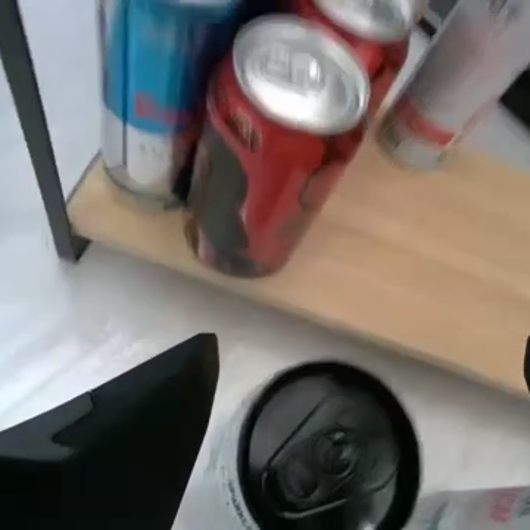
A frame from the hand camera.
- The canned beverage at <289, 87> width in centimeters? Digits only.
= 5.5
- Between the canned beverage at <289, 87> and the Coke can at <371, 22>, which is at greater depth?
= Coke can
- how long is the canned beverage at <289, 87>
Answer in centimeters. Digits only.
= 12.3
